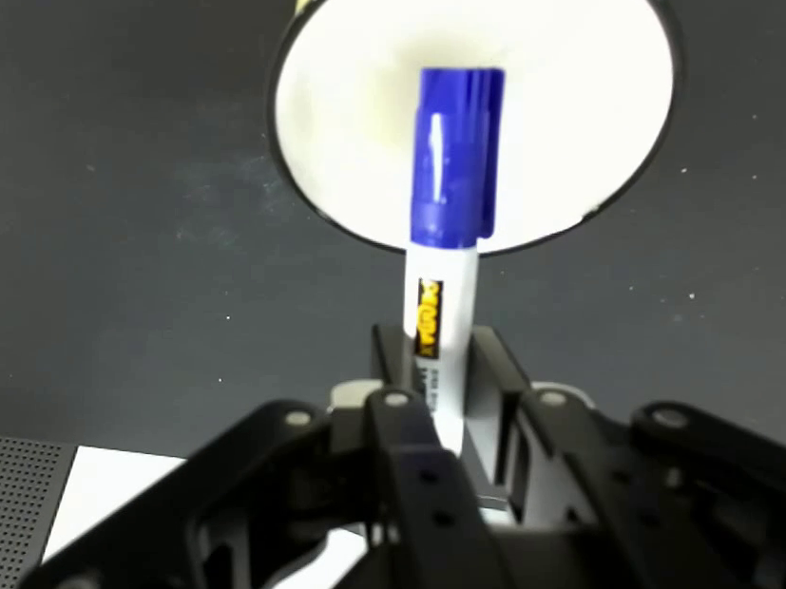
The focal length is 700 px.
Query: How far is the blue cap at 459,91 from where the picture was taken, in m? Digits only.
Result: 0.139
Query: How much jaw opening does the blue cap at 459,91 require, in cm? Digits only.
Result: 1.7
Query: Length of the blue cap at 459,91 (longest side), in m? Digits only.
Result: 0.036
